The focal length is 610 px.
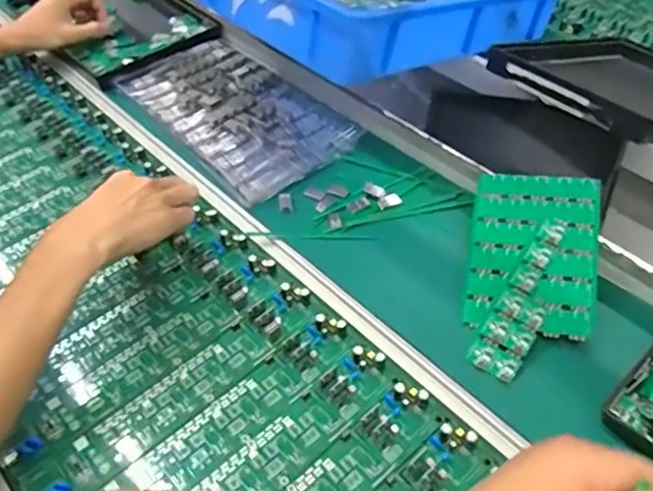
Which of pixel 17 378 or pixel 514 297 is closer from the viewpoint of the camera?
pixel 17 378

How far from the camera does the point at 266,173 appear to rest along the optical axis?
2.360 feet

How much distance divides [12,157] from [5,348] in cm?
44.3

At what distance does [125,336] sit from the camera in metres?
0.59

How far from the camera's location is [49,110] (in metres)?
0.84

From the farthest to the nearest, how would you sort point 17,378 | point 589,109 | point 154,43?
point 154,43, point 589,109, point 17,378

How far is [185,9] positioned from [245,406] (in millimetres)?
750

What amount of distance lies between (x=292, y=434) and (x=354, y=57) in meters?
0.38

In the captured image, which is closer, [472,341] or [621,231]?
[472,341]

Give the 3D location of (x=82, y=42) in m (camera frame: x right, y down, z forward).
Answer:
(-0.381, -0.317, 0.961)

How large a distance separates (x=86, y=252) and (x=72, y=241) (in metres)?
0.02

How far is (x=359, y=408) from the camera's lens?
1.731 feet

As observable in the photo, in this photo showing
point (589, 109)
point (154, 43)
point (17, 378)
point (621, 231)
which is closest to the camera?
point (17, 378)

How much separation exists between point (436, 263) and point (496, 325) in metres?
0.09

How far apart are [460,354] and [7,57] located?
32.23 inches

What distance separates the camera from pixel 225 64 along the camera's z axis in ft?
2.89

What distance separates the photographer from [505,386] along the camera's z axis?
0.53m

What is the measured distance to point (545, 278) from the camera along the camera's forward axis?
570 mm

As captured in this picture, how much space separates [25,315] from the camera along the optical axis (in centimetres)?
46.0

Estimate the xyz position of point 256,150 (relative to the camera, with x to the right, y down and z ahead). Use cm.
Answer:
(-8.5, -11.5, 74.8)

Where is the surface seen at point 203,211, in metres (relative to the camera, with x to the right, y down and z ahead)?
(-0.139, -0.038, 0.693)

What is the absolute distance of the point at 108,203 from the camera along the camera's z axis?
54.5 centimetres

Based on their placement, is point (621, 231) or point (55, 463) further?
point (621, 231)
